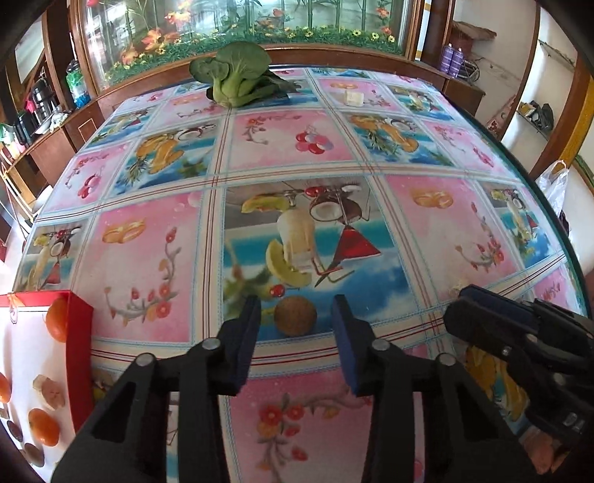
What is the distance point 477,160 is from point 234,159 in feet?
1.114

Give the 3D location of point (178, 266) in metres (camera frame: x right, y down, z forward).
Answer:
(-0.082, 0.015, 0.146)

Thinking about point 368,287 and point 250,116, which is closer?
point 368,287

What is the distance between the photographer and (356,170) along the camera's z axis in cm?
20.1

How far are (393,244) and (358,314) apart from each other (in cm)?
6.1

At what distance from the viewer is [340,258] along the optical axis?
0.152 meters

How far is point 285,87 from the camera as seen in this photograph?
0.278m

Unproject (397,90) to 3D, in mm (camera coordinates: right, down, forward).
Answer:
(211, -314, 353)

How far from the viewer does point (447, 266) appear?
0.148 m

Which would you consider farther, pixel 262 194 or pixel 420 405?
pixel 262 194

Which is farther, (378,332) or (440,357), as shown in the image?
(378,332)

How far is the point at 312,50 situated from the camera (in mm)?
817

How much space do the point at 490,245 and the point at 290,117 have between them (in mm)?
275

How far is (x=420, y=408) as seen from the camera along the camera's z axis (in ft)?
0.310

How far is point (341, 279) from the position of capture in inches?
5.65

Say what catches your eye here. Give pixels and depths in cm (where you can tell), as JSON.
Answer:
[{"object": "small round brown fruit", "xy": [295, 318], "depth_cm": 12.1}, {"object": "red-rimmed white tray", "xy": [80, 334]}]

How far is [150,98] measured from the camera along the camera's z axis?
354mm

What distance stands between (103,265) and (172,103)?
0.337 metres
